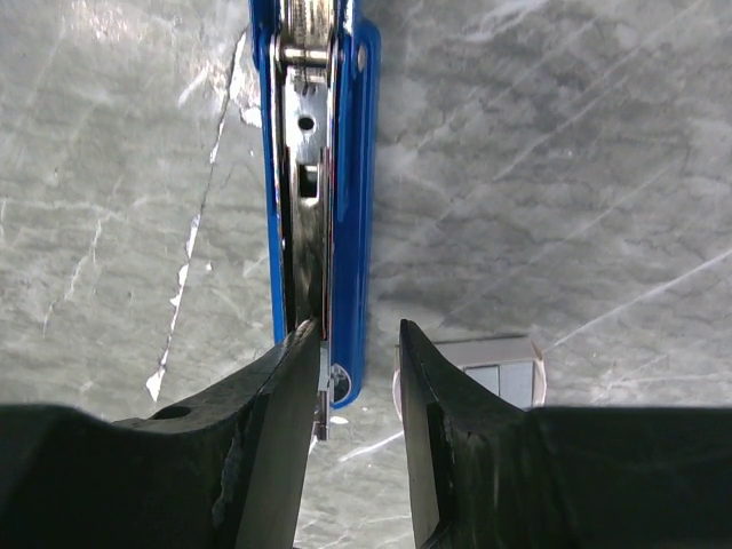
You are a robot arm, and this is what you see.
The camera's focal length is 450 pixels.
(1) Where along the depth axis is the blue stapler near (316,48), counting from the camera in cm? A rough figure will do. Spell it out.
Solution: ten centimetres
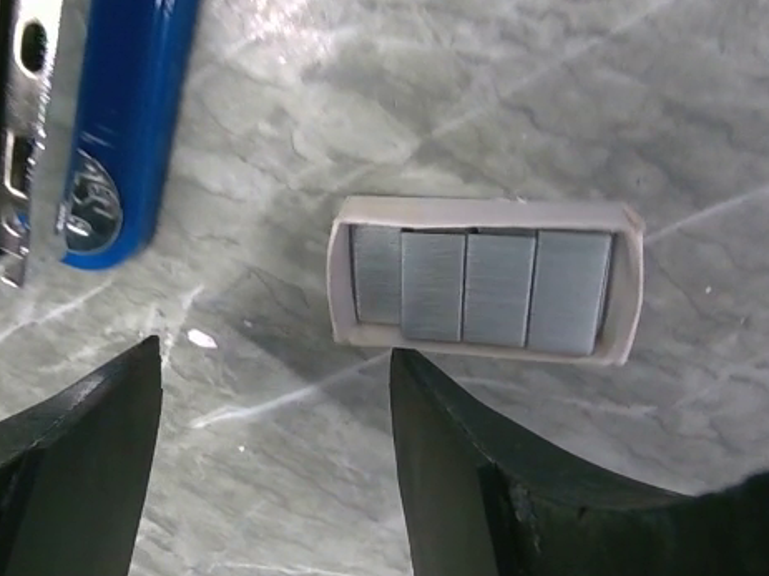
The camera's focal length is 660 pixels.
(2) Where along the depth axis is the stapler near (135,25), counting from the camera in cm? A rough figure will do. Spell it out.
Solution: thirteen centimetres
